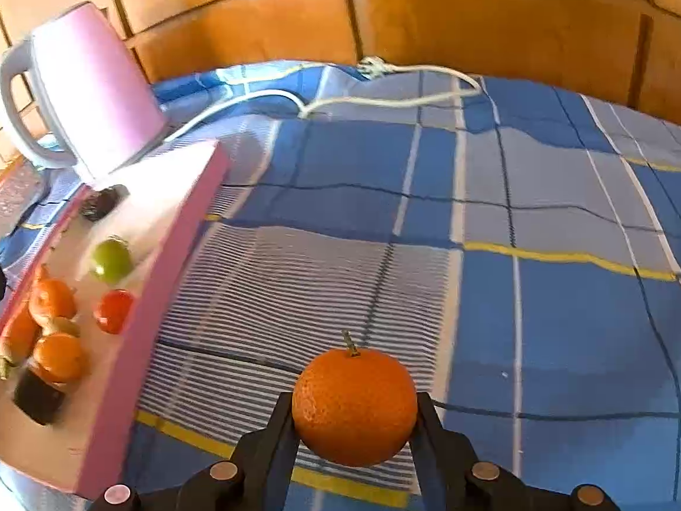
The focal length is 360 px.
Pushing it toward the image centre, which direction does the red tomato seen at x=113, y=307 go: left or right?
right
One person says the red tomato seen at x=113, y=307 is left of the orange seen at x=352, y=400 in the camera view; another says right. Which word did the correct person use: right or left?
left
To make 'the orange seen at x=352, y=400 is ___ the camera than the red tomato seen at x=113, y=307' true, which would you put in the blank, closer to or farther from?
closer to
